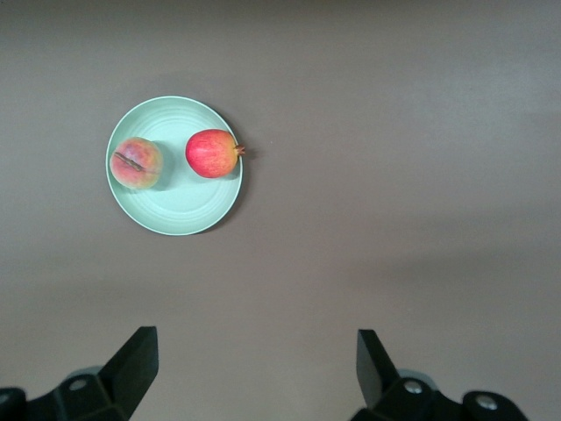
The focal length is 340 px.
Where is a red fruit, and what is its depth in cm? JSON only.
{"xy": [213, 153], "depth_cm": 49.8}
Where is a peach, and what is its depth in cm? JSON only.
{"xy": [137, 160], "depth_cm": 51.9}
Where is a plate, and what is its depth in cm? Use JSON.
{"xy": [186, 203], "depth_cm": 58.2}
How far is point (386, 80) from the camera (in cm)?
54.6
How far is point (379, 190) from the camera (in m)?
0.573
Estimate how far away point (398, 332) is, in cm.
60.9
